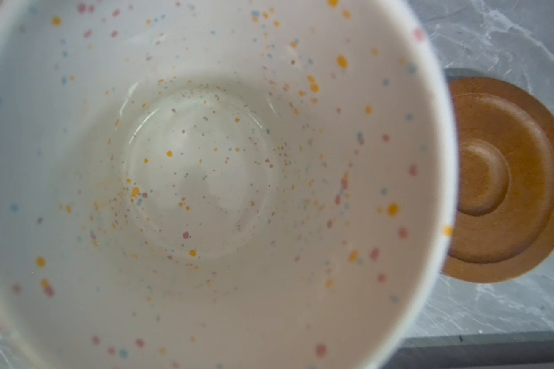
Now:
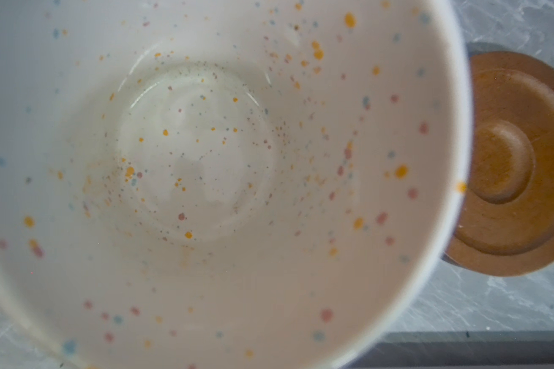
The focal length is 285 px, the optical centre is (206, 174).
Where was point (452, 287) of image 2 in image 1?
[442, 295]
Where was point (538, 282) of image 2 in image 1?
[527, 285]
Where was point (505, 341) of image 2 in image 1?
[498, 343]
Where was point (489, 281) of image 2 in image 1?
[478, 287]
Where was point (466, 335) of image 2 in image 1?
[459, 338]
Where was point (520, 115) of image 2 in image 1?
[492, 132]
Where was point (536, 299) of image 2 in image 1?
[526, 301]
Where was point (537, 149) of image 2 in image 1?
[512, 163]
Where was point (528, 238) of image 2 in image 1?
[510, 246]
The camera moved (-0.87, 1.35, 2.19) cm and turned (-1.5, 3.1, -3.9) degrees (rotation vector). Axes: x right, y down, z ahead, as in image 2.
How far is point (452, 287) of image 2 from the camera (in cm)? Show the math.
Match in image 1: (442, 295)
Lens distortion: small, but non-square pixels can throw off triangulation
Depth by eye ≈ 15.5 cm
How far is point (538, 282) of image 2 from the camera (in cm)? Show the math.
Match in image 1: (527, 285)
Lens distortion: small, but non-square pixels can throw off triangulation
Depth by eye ≈ 15.8 cm
